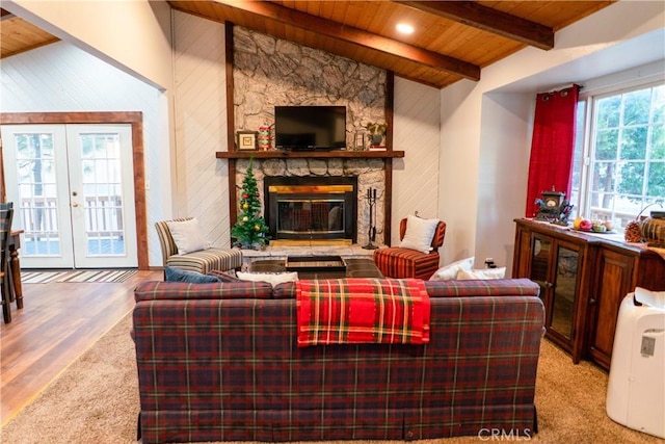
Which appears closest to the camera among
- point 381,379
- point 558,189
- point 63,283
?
point 381,379

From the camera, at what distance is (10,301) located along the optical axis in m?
3.95

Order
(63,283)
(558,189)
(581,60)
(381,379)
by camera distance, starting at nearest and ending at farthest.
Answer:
1. (381,379)
2. (581,60)
3. (558,189)
4. (63,283)

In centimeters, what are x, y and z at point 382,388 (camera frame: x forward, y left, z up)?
(214, -25, -84)

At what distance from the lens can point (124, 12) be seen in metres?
3.95

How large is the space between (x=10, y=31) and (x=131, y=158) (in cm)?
186

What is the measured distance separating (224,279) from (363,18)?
3058 mm

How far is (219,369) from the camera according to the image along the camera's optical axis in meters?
2.08

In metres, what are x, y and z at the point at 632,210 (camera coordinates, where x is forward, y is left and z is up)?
(3.50, -2.48, 0.09)

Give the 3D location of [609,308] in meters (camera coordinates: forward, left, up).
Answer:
(2.80, -1.83, -0.57)

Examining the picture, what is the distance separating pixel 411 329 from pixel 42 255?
5670mm

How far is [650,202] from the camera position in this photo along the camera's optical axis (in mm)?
3307

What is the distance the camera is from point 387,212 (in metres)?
5.89

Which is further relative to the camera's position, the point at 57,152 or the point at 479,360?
the point at 57,152

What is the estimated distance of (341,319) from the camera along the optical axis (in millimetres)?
2020

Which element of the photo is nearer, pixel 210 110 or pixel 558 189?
pixel 558 189

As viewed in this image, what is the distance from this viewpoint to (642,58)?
302 centimetres

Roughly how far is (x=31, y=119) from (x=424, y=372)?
229 inches

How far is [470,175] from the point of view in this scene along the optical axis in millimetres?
4820

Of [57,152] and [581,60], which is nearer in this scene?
[581,60]

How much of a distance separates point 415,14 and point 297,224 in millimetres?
3068

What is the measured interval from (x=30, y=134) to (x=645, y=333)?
6.70 metres

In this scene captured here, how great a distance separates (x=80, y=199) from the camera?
5652mm
